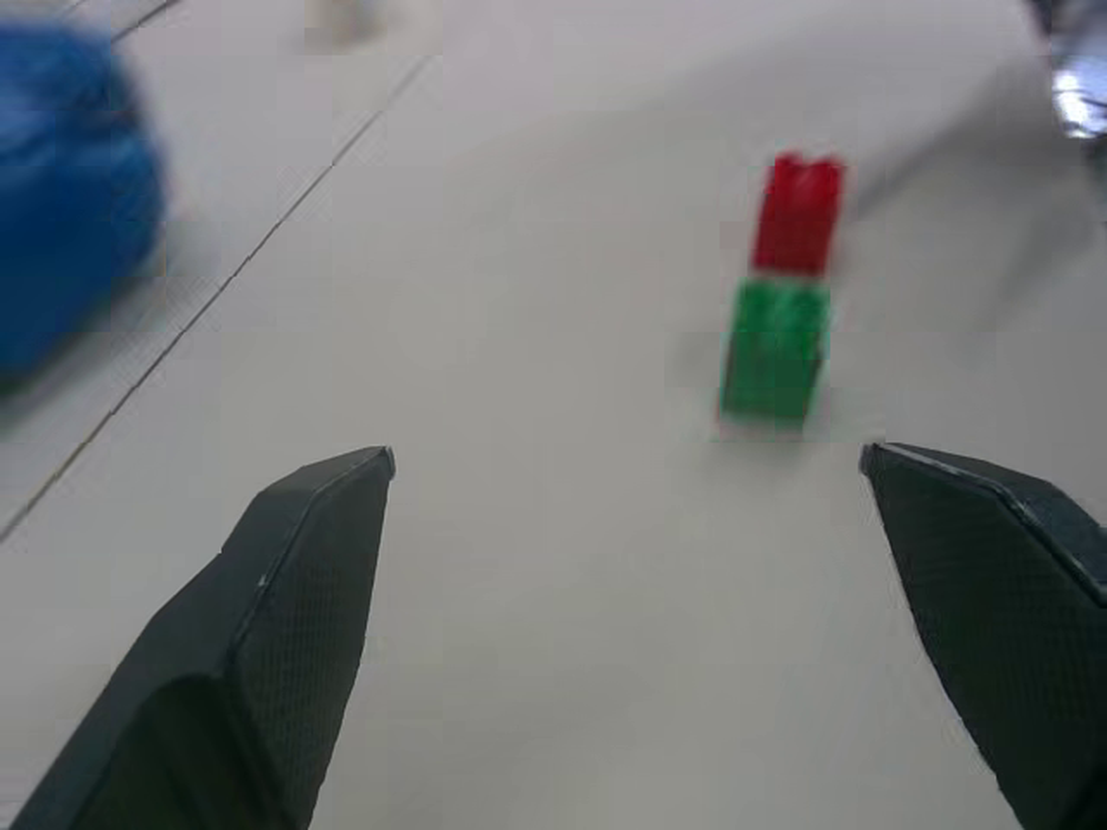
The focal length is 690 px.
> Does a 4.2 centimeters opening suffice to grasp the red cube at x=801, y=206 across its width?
Yes.
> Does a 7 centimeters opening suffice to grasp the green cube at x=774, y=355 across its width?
Yes.
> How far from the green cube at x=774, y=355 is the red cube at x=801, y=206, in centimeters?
Approx. 8 centimeters.
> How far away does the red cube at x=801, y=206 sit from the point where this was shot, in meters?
Approx. 0.27 meters.
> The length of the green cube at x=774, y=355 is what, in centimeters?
Approx. 5 centimeters.
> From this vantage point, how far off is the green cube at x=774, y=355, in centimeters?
Approx. 22 centimeters.
